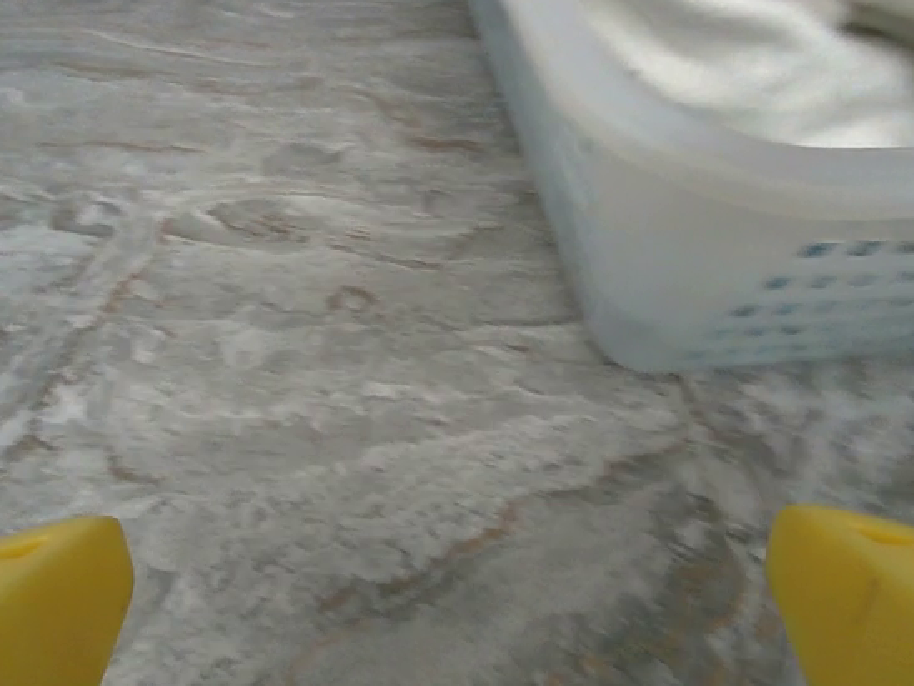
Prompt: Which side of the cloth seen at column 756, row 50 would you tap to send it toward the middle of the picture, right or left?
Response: right

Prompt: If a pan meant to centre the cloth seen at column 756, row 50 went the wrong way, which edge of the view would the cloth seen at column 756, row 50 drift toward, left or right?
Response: right

